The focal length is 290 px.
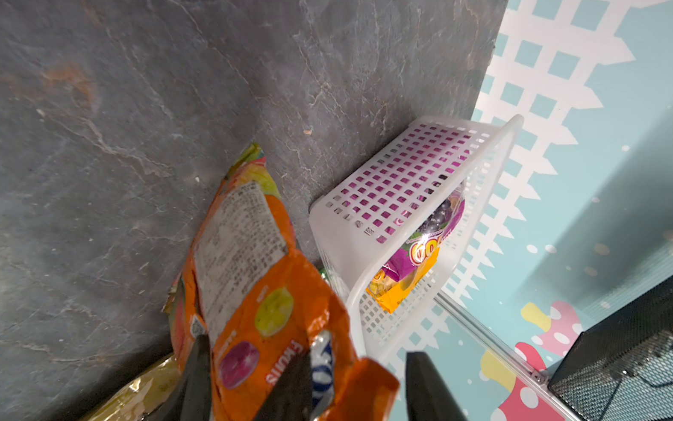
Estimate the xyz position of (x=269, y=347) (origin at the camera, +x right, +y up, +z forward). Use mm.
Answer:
(-23, -44, 101)

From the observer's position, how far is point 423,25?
0.268 meters

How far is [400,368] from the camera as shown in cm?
83.9

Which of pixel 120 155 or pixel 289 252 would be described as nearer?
pixel 289 252

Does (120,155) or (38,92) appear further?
(120,155)

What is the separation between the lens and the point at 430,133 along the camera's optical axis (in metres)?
0.307

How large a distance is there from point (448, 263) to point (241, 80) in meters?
0.482

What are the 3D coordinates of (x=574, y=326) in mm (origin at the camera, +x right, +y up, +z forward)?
(531, -242, 606)

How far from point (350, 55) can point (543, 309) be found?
71.9cm

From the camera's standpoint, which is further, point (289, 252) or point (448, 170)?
point (448, 170)

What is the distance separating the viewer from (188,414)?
12.4cm

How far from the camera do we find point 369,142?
1.008 feet

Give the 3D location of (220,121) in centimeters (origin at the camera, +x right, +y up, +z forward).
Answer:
(-7.1, 5.2, 18.4)

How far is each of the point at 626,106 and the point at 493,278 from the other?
18.58 inches

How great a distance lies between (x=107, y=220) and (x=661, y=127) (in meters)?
0.577

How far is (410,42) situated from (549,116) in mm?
308

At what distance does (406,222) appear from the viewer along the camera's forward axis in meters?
0.215

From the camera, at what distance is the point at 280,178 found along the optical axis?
24.5cm

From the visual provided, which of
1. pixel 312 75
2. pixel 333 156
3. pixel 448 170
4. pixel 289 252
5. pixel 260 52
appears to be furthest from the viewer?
pixel 333 156

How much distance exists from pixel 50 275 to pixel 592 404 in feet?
2.334

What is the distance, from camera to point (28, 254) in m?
0.154

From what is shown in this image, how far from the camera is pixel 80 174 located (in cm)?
15.1

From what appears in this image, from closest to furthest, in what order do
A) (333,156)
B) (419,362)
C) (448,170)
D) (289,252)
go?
(419,362) < (289,252) < (448,170) < (333,156)
